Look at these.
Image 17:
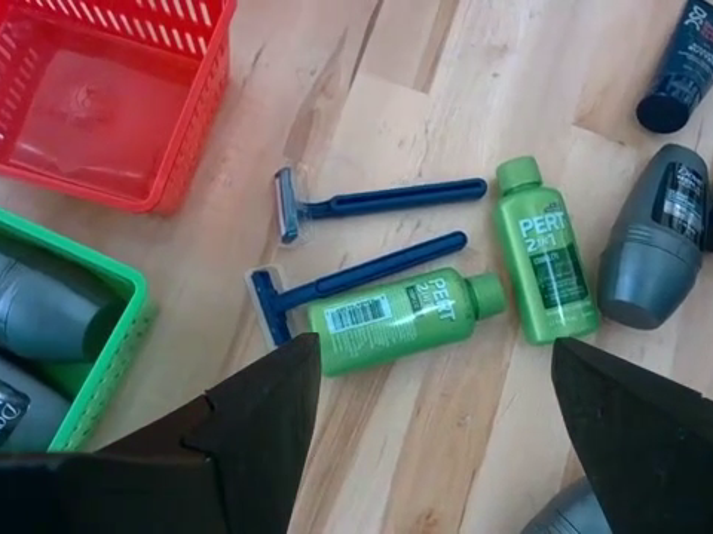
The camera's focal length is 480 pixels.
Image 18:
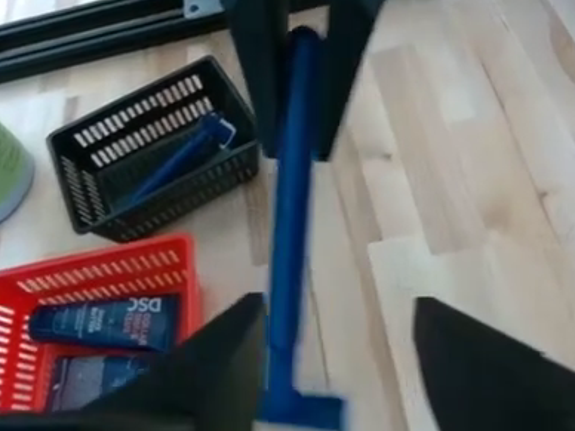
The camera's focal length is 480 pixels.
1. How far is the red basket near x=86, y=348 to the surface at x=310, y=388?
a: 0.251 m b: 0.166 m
b
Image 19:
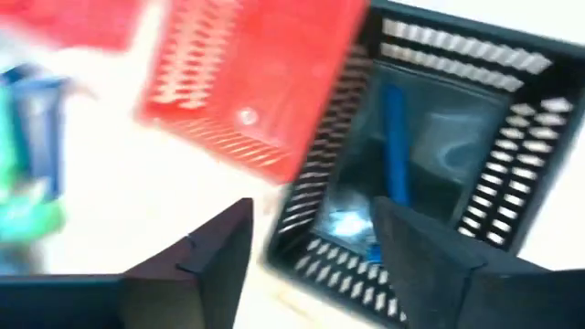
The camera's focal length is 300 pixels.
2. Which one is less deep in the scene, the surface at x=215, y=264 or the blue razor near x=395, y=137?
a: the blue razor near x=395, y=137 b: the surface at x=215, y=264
b
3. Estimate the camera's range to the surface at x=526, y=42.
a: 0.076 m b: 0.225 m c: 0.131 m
c
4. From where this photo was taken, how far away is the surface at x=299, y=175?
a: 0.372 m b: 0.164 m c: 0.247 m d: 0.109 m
b
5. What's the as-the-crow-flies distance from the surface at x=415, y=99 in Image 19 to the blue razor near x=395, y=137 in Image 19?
0.028 m
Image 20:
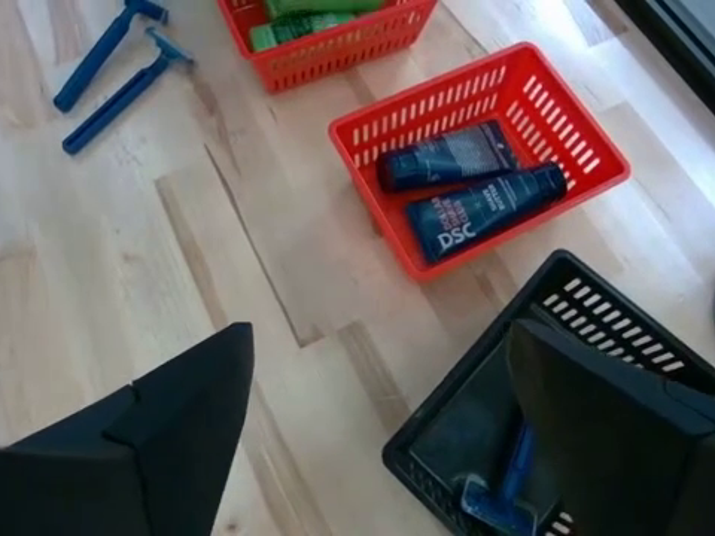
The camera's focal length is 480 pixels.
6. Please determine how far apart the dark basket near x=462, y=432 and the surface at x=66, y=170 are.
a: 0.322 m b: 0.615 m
a
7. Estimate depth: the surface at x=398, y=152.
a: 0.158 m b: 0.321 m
b
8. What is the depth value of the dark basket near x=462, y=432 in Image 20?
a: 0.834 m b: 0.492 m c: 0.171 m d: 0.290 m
d
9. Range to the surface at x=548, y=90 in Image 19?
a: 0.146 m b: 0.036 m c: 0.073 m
a
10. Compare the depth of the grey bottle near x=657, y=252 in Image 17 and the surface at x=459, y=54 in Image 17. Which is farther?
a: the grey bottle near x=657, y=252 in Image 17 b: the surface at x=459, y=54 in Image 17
b
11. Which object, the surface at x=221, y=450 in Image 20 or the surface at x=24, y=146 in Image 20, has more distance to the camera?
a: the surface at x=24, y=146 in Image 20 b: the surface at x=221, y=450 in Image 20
a
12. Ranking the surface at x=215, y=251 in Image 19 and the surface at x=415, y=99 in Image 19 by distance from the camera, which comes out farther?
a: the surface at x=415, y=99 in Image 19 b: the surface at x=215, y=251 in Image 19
a
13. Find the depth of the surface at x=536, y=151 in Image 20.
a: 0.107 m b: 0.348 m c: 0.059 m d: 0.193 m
b
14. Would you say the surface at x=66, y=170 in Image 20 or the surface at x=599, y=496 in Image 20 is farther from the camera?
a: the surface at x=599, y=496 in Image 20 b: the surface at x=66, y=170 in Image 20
b
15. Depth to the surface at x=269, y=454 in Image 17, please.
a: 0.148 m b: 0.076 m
b
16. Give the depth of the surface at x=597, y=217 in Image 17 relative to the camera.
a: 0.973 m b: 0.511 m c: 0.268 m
c
